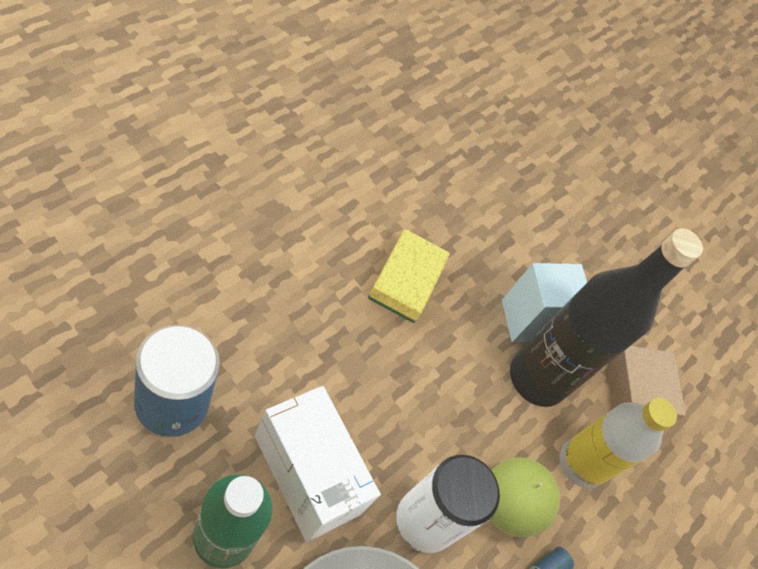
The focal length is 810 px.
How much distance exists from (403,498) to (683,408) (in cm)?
35.8

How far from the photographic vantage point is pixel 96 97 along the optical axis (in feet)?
3.250

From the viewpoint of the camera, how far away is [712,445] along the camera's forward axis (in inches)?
38.81

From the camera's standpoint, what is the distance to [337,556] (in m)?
0.776

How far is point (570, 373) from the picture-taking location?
870 mm

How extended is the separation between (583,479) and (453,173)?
16.92 inches

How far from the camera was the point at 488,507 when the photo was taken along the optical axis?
28.99 inches

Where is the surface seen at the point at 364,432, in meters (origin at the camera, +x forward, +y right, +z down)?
(0.871, -0.015, 0.158)

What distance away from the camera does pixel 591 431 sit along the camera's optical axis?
0.864 meters

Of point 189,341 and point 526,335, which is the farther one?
point 526,335

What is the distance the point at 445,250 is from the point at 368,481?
0.326 m

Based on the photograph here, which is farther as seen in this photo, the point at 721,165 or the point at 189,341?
the point at 721,165

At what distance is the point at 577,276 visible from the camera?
93.8cm

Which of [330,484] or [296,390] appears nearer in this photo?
[330,484]

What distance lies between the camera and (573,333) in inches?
32.61

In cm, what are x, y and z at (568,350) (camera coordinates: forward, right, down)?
(84.5, 19.7, 6.8)

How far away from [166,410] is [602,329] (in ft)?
1.386
